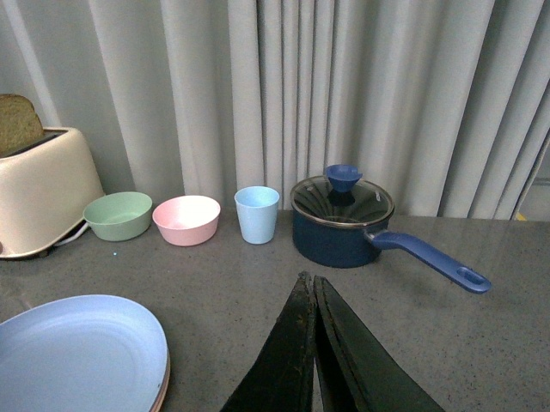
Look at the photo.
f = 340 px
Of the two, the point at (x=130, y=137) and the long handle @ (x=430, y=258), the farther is the point at (x=130, y=137).
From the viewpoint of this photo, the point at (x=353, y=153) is 668 millimeters away.
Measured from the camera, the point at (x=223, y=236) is 618 millimeters away.
